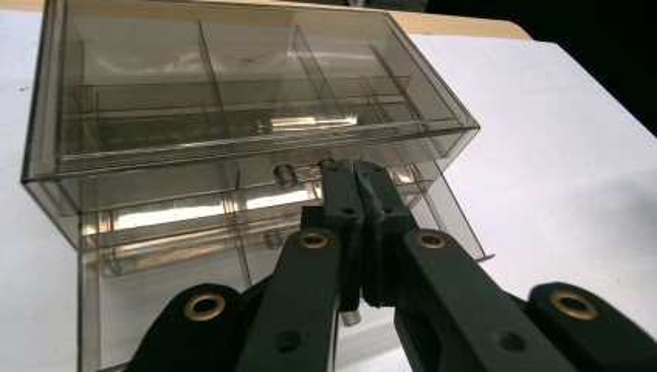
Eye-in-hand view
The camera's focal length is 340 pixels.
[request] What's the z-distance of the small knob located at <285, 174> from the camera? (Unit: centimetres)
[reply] 17.5 cm.
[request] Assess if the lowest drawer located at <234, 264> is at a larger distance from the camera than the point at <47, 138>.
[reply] Yes.
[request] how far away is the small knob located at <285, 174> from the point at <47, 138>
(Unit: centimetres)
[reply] 10.2 cm.
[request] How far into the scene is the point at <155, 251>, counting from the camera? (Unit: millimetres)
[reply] 217 mm.
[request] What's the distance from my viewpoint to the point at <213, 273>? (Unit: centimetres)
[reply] 22.2 cm.
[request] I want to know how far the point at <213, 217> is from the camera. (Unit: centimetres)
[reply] 21.3 cm.
